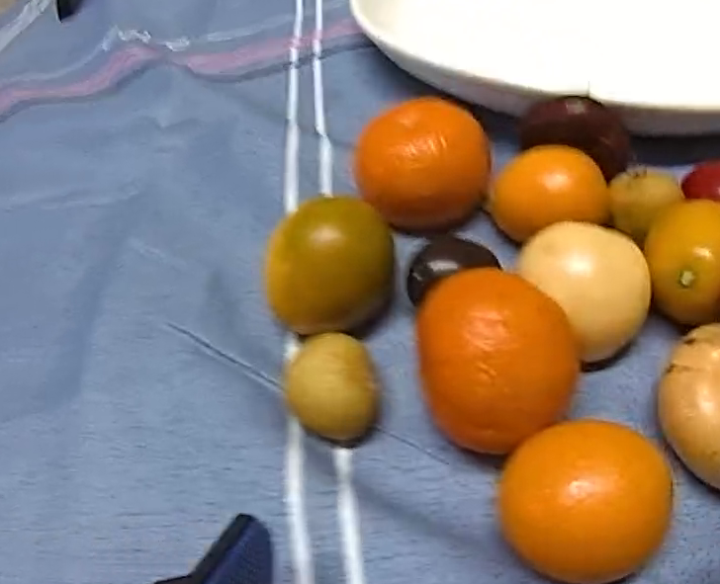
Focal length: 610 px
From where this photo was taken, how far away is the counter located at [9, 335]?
Its depth is about 0.210 meters.
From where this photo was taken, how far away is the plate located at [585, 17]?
Its depth is about 0.308 meters.
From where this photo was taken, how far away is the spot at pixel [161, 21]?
Its depth is about 0.397 meters.
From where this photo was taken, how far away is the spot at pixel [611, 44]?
Its depth is about 0.284 meters.
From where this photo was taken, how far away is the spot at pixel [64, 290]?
Its depth is about 0.219 meters.
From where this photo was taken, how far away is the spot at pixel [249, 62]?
Its depth is about 0.323 meters.
